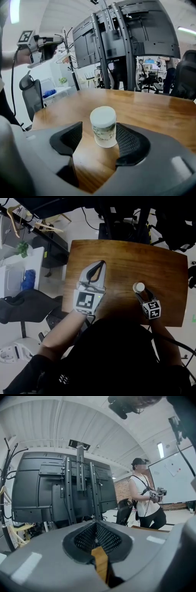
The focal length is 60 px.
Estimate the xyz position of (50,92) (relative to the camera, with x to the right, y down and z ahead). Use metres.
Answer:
(-0.646, -0.071, 0.666)

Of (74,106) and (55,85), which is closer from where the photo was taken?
(74,106)

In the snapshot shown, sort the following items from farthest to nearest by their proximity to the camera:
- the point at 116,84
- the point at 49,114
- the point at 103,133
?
1. the point at 116,84
2. the point at 49,114
3. the point at 103,133

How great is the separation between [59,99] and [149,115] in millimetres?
666

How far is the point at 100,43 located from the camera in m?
0.34

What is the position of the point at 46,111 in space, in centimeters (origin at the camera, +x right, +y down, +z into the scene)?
(-38.5, 10.2, 35.2)

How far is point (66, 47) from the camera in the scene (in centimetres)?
63.4

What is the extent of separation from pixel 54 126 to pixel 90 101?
0.24 metres

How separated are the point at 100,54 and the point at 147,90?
2.29m

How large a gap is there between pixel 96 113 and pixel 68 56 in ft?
3.14

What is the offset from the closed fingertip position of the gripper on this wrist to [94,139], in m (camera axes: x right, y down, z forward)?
(-0.007, 0.073, 0.044)

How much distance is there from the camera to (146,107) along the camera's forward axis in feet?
0.67

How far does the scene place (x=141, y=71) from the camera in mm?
2042

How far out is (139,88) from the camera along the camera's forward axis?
88.6 centimetres

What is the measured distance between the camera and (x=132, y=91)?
36.0 centimetres

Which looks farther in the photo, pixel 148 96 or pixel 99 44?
pixel 99 44

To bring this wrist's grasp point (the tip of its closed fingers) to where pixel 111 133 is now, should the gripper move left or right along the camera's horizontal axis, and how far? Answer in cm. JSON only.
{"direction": "right", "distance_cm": 2.9}

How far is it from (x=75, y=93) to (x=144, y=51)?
71.4cm

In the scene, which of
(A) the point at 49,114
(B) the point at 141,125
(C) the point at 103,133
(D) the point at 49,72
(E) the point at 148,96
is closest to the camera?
(C) the point at 103,133

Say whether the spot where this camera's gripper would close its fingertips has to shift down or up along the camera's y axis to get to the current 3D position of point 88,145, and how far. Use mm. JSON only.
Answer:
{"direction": "down", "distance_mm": 84}

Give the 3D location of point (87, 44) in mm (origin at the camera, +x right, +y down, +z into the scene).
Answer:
(-128, -616, 524)

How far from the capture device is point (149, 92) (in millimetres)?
1626

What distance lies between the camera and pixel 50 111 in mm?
346

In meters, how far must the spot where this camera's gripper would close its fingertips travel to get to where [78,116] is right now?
0.17

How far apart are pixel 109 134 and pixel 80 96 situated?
0.42 meters

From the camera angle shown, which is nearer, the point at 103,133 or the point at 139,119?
the point at 103,133

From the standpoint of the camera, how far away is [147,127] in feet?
0.44
